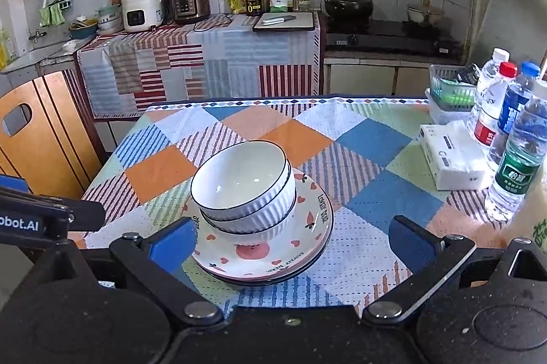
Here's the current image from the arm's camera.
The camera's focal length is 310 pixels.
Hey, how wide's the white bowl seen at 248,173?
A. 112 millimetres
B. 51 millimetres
A
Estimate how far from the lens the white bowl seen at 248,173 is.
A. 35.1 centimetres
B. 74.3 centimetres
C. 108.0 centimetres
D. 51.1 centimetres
A
